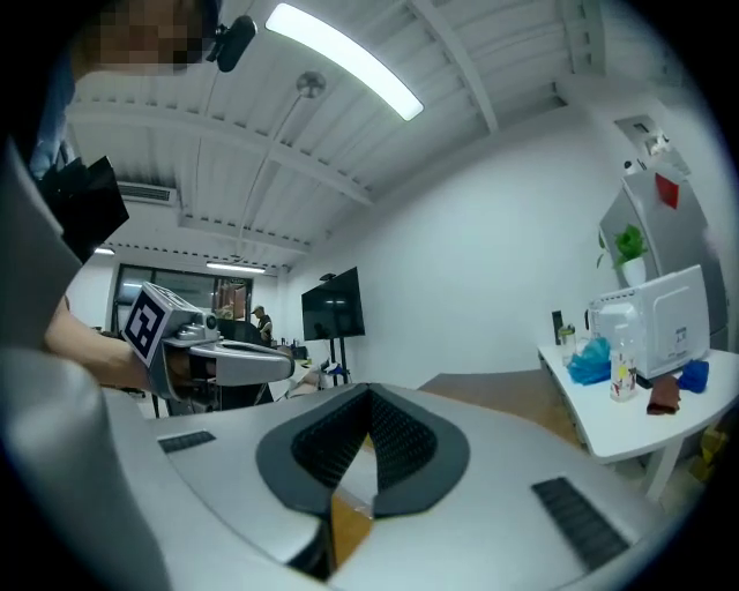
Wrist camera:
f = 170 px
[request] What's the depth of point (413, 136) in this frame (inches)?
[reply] 53.2 inches
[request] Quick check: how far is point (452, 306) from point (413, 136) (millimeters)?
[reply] 1693 millimeters
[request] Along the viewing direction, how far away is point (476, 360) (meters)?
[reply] 1.172 meters
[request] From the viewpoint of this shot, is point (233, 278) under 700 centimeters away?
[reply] yes
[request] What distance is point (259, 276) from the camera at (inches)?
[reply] 149.1 inches
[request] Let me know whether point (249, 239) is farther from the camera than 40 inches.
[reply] yes
